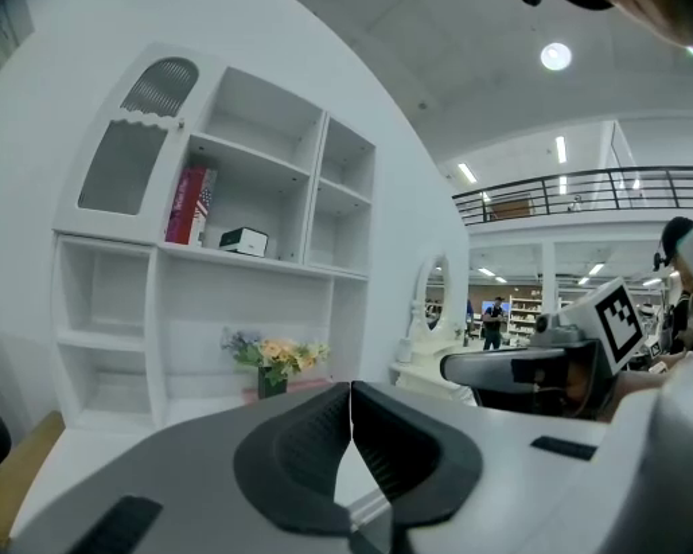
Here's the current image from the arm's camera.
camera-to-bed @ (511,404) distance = no bed in this image
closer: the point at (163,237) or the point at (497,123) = the point at (163,237)
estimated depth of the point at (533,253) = 368.7 centimetres
